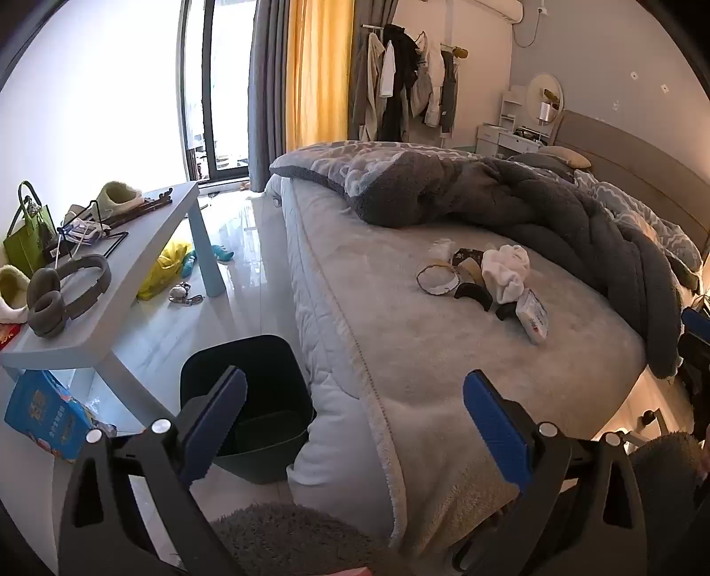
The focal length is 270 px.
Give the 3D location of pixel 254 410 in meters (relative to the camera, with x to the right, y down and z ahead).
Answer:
(-0.242, 0.286, 0.597)

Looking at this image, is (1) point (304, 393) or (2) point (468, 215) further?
(2) point (468, 215)

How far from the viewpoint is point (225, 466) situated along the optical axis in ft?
1.084

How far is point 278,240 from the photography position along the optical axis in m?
1.330

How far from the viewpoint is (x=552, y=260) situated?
48.3 cm

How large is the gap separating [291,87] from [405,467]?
206.6cm

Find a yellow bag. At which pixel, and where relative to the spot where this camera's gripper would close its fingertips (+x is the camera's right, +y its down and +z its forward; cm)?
[167, 266], offset (-82.2, -15.6, 86.7)

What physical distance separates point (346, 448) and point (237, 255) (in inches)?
45.89

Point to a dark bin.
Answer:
(249, 403)

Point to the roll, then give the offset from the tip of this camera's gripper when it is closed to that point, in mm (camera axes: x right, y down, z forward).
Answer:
(437,278), offset (113, -55, 221)

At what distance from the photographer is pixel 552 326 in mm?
304

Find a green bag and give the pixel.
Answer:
(27,239)

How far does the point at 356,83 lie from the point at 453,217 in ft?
4.903

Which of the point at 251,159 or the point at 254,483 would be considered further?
the point at 251,159

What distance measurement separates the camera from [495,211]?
51.8 cm

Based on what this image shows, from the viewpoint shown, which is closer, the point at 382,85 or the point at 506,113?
the point at 382,85

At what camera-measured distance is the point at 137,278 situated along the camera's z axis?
0.376 m

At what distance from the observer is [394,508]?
0.174 m

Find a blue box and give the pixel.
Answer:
[49,412]

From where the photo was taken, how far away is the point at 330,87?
154.6cm

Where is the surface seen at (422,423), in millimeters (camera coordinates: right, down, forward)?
(60, 112, 212)

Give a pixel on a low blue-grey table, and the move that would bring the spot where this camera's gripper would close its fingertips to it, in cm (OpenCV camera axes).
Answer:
[133, 266], offset (-38.9, -8.3, 23.6)

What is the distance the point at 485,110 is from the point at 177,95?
2700 millimetres
